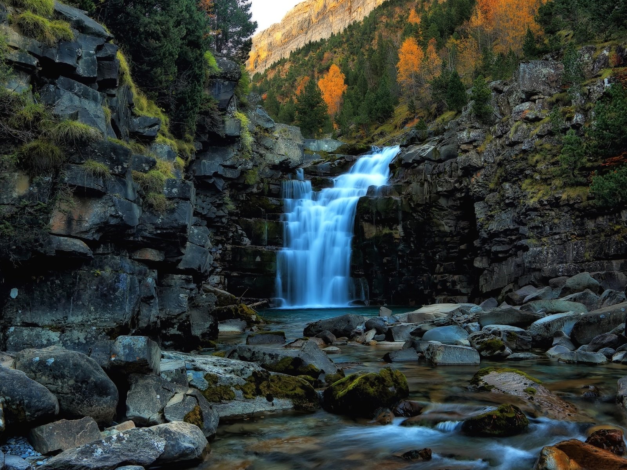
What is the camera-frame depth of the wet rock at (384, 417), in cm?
735.9
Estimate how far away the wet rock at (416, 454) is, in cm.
597.7
